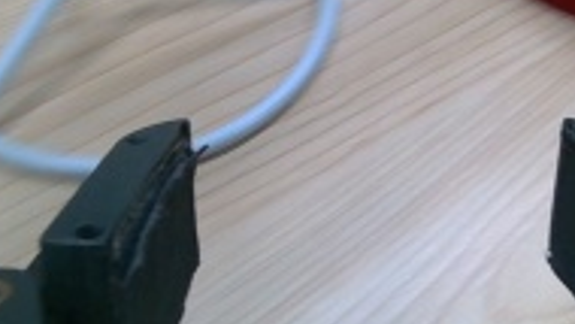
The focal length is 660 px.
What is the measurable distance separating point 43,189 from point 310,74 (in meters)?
0.082

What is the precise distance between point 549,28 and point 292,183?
3.98 inches

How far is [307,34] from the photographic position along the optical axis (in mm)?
208

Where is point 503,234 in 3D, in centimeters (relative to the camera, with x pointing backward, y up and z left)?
(-17.1, -1.9, -5.7)

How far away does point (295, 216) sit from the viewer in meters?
0.175

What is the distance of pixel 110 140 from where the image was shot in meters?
0.188

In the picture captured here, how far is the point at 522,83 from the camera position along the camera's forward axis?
0.197m

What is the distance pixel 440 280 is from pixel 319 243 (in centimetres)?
3.2

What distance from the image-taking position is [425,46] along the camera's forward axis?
205mm

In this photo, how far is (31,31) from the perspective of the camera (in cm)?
18.5

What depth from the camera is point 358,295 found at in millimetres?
164

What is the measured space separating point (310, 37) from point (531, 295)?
10.0cm

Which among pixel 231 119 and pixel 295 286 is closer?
pixel 295 286

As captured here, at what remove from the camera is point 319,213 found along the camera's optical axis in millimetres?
176

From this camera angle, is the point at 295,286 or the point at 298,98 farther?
the point at 298,98

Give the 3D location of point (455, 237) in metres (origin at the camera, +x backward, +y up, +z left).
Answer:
(-0.171, -0.020, -0.044)

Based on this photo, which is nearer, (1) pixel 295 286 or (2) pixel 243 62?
(1) pixel 295 286

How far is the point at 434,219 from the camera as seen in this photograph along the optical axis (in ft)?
0.572

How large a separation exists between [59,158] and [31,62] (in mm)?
41

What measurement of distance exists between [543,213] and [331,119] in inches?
2.51

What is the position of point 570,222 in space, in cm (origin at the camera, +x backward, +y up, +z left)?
(-9.9, -0.9, -4.3)
